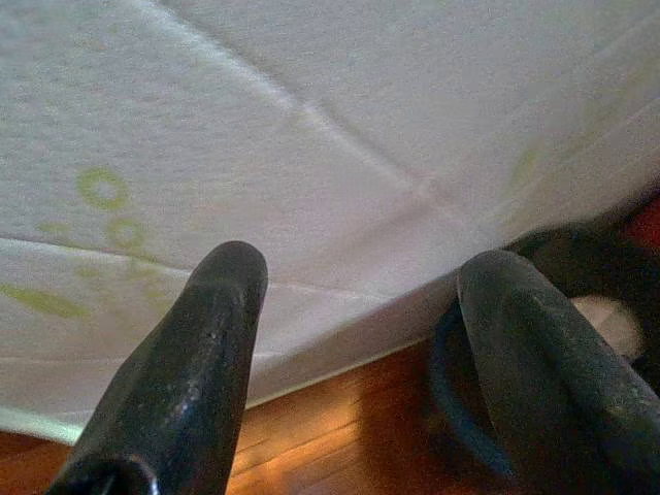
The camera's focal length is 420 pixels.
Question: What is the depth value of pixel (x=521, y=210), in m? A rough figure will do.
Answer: Roughly 0.36 m from the viewpoint.

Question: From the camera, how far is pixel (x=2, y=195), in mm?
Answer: 133 mm, roughly.

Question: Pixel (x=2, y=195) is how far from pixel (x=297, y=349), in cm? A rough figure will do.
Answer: Best guess: 33 cm.

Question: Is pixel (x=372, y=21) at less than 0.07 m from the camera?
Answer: no

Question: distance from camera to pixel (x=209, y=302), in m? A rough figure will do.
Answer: Estimated at 0.07 m.

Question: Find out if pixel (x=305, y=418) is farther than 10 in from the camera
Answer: yes

